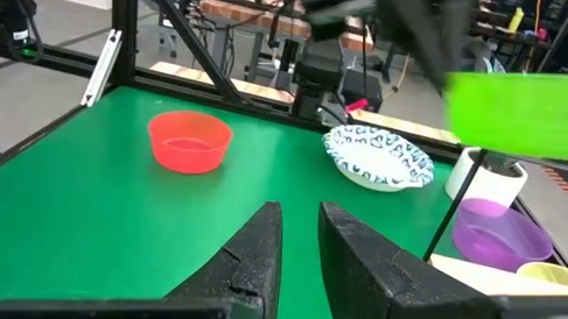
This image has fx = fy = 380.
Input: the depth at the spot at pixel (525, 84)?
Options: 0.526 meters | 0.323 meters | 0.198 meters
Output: 0.198 meters
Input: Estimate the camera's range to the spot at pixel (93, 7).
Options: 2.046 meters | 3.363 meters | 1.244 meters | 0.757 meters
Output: 3.363 meters
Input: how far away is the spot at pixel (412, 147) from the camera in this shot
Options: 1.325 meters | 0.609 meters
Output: 0.609 meters
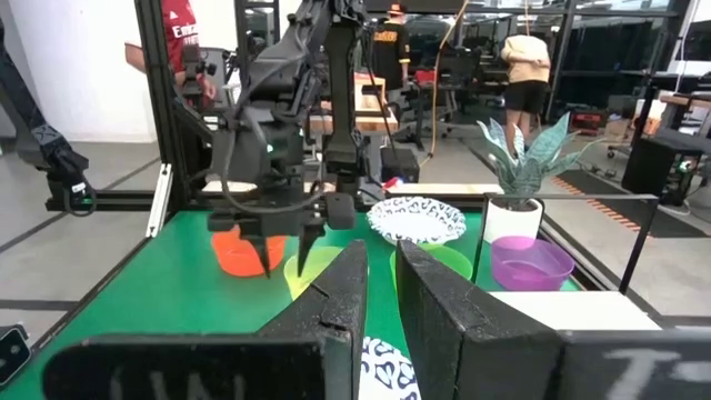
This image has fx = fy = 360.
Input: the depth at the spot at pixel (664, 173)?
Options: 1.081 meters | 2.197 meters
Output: 2.197 meters
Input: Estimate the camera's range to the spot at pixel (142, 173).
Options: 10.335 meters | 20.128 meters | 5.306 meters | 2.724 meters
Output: 2.724 meters
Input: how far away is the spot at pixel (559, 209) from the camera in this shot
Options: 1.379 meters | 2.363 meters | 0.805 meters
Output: 2.363 meters
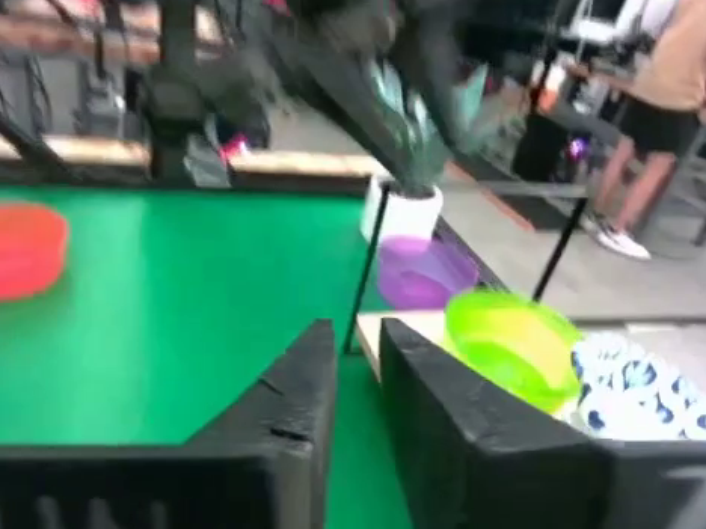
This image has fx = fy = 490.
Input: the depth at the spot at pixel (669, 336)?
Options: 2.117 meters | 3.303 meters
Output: 2.117 meters
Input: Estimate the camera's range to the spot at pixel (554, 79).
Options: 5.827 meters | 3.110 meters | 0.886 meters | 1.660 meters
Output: 3.110 meters
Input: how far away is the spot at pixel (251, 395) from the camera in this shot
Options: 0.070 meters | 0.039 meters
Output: 0.070 meters
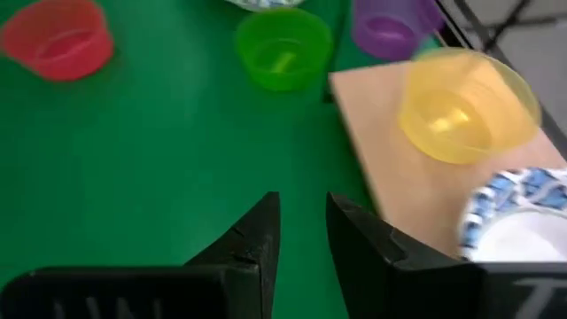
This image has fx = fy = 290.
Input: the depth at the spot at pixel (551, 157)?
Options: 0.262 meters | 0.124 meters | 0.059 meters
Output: 0.262 meters
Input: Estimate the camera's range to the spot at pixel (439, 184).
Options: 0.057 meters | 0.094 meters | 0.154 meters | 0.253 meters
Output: 0.253 meters
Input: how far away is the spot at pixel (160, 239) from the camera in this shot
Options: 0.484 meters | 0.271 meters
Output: 0.271 meters
